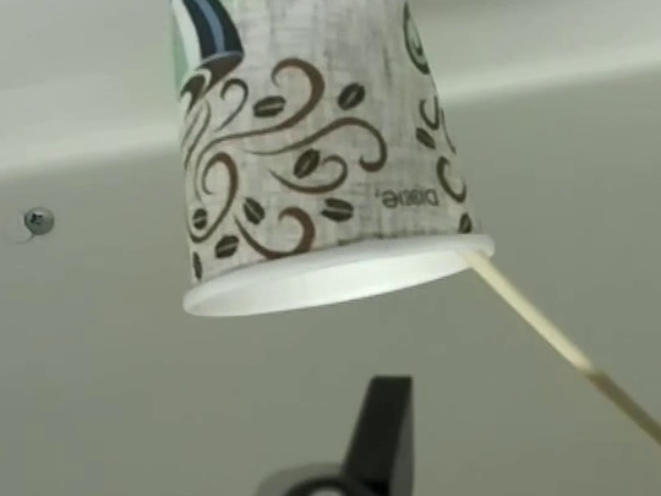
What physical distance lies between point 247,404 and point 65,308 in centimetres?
9.7

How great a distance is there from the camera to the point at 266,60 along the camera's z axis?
0.773 feet

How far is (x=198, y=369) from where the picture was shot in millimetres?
445

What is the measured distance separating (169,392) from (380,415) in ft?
1.05

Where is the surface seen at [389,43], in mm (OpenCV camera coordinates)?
(16, -54, 244)

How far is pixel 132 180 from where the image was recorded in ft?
1.51

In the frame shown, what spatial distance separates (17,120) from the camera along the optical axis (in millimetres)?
424

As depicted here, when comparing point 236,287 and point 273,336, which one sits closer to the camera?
point 236,287

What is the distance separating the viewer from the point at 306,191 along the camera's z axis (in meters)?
0.23

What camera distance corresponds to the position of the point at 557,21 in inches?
15.99

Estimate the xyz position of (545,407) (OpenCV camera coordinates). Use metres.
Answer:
(0.107, 0.080, 0.435)

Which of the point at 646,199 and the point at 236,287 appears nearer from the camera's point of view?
the point at 236,287

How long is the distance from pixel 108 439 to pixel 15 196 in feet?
0.41

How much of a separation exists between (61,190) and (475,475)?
24.2cm

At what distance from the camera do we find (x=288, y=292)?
0.907ft

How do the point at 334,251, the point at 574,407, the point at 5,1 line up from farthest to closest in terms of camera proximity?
the point at 574,407
the point at 5,1
the point at 334,251

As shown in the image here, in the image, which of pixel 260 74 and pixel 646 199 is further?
pixel 646 199

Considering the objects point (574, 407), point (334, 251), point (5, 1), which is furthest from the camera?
point (574, 407)

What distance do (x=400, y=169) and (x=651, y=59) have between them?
285 mm

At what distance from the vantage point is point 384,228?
223 millimetres

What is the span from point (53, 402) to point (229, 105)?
25.7 centimetres

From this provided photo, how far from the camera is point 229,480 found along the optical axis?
17.19 inches

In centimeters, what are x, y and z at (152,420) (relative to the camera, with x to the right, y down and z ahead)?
(-8.3, 8.3, 44.3)
